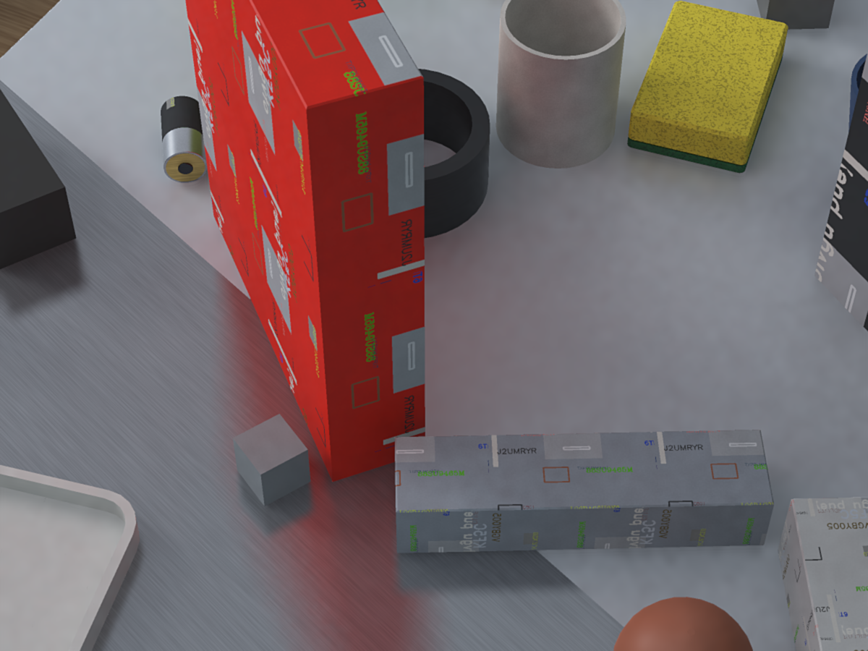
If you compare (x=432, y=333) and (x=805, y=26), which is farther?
(x=805, y=26)

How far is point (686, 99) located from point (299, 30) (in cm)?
38.4

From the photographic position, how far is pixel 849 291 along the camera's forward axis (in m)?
1.021

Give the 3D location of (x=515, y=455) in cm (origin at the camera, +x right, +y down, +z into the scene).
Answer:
(4.1, 6.6, 91.7)

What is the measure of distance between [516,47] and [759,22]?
0.623 ft

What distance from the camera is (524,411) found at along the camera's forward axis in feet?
3.227

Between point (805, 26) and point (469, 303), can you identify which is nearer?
point (469, 303)

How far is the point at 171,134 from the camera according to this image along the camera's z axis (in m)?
1.090

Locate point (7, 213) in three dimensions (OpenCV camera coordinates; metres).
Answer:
(-0.241, -0.063, 1.024)

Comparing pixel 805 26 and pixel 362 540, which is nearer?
pixel 362 540

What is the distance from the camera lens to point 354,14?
790 millimetres

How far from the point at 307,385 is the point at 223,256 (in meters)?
0.150

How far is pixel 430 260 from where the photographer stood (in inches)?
41.58

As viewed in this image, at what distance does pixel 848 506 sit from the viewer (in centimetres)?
88.6

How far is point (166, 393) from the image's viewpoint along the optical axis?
0.991 metres

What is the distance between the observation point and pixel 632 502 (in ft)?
2.949

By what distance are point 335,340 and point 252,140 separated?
0.355 ft
